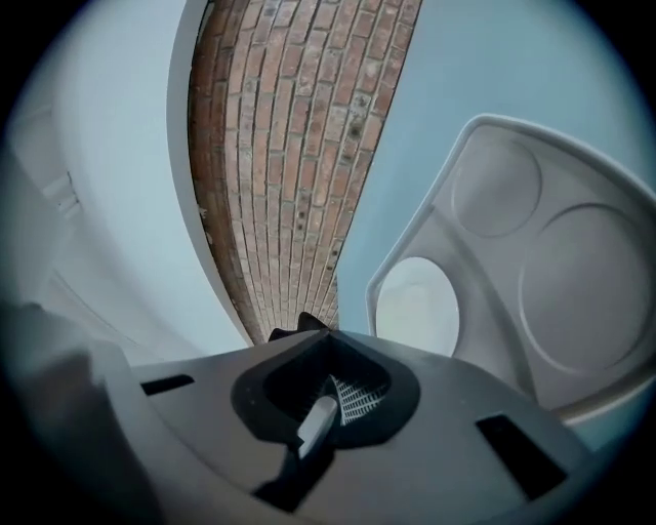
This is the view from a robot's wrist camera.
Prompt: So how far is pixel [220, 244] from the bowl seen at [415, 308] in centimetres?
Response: 91 centimetres

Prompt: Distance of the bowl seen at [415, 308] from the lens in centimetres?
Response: 17 centimetres

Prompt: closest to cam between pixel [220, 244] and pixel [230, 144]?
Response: pixel [230, 144]

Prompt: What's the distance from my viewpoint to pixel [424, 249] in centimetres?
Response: 18 centimetres

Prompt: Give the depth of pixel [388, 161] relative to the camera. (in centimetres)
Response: 36 centimetres

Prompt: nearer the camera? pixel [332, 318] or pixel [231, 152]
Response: pixel [231, 152]

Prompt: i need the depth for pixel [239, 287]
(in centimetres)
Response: 99 centimetres

